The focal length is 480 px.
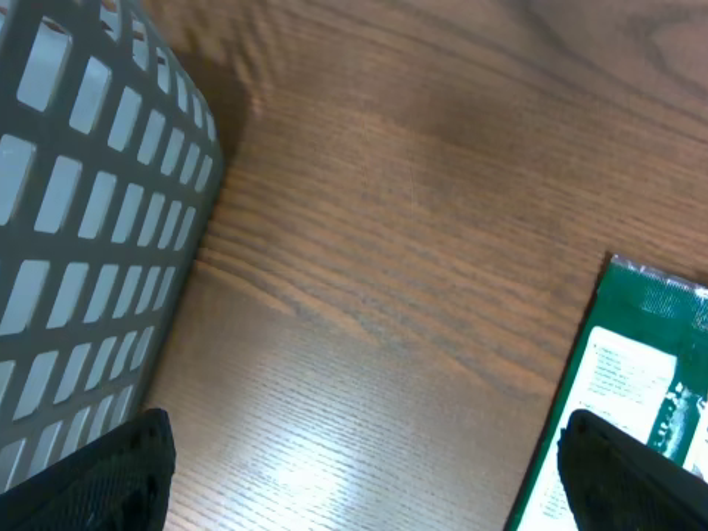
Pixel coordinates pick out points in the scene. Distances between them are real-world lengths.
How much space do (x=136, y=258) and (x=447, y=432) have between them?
0.21 m

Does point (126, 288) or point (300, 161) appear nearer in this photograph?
point (126, 288)

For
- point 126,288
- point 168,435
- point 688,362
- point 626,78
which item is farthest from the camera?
point 626,78

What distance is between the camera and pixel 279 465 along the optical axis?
0.32 m

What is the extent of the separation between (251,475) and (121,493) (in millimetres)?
261

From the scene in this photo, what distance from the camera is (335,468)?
31.0 centimetres

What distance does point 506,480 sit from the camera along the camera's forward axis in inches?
11.68

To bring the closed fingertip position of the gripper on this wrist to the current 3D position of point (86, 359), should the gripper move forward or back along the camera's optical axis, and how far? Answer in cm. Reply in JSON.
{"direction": "forward", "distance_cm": 12.3}

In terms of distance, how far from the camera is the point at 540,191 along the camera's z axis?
0.31 m

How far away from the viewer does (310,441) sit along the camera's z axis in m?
0.31

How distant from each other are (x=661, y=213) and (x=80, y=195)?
1.040 feet

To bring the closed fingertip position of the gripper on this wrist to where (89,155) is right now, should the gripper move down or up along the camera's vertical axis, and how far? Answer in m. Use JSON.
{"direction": "up", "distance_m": 0.073}

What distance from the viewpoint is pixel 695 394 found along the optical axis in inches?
10.71

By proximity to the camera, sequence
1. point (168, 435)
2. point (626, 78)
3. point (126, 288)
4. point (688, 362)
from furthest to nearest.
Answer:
point (626, 78) → point (688, 362) → point (126, 288) → point (168, 435)

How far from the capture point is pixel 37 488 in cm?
6.4

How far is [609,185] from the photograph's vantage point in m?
0.30

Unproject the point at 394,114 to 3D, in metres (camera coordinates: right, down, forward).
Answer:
(0.027, -0.101, 0.321)

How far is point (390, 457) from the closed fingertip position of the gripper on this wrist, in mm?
231

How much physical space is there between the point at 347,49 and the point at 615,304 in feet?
0.79

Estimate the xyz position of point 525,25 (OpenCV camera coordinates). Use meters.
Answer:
(0.114, -0.159, 0.314)

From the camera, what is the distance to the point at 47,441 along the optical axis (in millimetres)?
208

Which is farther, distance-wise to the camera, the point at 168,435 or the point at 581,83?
the point at 581,83

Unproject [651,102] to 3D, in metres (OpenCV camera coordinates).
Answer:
(0.191, -0.105, 0.301)

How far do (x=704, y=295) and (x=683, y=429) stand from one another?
0.08 m

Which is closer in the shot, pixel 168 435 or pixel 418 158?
pixel 168 435

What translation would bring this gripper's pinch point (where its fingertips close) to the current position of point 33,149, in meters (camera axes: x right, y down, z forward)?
(-0.099, -0.069, 0.051)

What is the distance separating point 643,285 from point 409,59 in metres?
0.21
